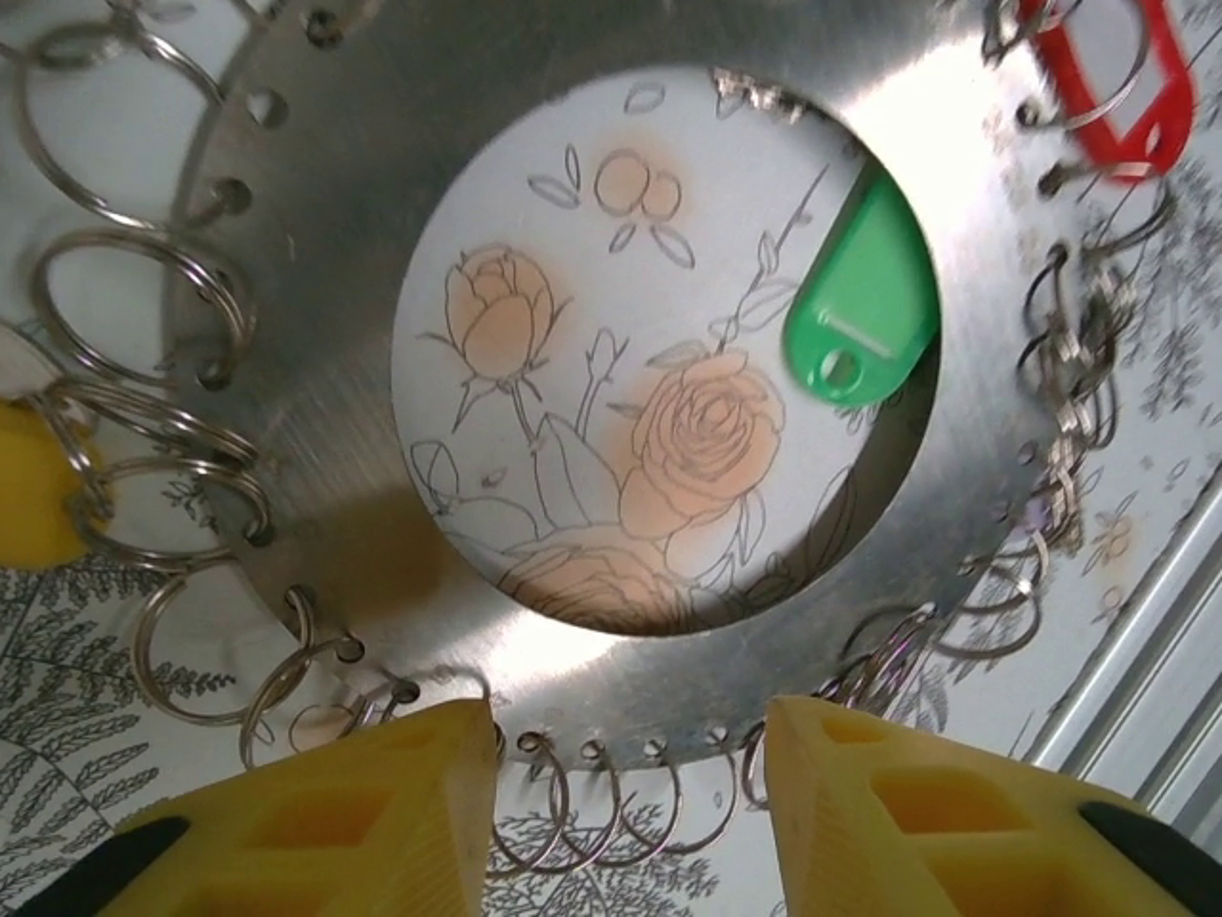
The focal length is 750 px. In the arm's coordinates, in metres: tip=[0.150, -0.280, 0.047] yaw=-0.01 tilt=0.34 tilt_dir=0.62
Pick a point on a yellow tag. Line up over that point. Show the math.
Yellow tag: pixel (41, 539)
Spot straight below the gripper: (575, 620)
Error right in the image ≈ -0.072 m
Error up in the image ≈ 0.023 m
Image right, in the arm's axes = (cos(yaw), sin(yaw)) = (cos(-0.01), sin(-0.01)) = (1.000, -0.010)
Image up, in the arm's axes = (-sin(yaw), cos(yaw)) = (0.010, 1.000)
Move = error right · image right + error up · image up = -0.072 · (1.000, -0.010) + 0.023 · (0.010, 1.000) = (-0.072, 0.024) m
Goal = tip + move = (0.150, -0.280) + (-0.072, 0.024) = (0.078, -0.256) m
Distance to move = √((-0.072)² + 0.024²) = 0.076 m
Lined up already (within 0.02 m)? 0.076 ≥ 0.02, so no
